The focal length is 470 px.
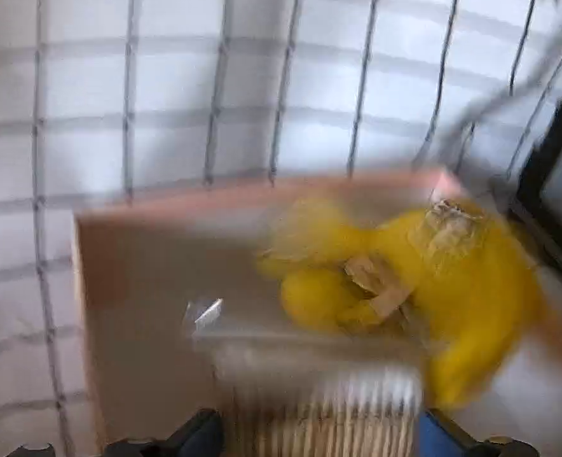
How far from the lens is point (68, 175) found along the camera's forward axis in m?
0.23

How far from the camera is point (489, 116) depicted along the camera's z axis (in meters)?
0.30

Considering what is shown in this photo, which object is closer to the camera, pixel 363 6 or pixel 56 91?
pixel 56 91

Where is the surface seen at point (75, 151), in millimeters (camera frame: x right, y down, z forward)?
(-105, -42, 226)

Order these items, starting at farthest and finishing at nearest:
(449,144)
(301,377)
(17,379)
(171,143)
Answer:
(449,144), (171,143), (17,379), (301,377)

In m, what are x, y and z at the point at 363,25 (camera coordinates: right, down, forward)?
(0.046, -0.123, 0.264)

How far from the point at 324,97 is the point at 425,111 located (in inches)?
2.71

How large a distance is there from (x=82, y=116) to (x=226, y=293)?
11.8 centimetres

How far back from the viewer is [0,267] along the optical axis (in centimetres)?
21.0

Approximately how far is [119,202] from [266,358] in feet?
0.48

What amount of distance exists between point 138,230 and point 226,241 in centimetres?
4.3

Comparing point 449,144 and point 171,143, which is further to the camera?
point 449,144

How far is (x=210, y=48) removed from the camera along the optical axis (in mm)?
238

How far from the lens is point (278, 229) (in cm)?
22.9

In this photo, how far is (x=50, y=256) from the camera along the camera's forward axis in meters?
0.22

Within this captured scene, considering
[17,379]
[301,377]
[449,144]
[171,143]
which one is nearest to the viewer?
[301,377]

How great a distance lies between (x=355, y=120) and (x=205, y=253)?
0.13 m

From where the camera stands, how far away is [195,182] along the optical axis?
0.836ft

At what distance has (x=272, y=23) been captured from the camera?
246 mm

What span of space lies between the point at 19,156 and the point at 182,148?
8.7 centimetres

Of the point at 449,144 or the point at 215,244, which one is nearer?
the point at 215,244

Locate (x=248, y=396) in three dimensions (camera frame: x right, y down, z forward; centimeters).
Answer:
(-0.9, 4.4, 12.1)

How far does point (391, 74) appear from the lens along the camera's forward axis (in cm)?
28.0
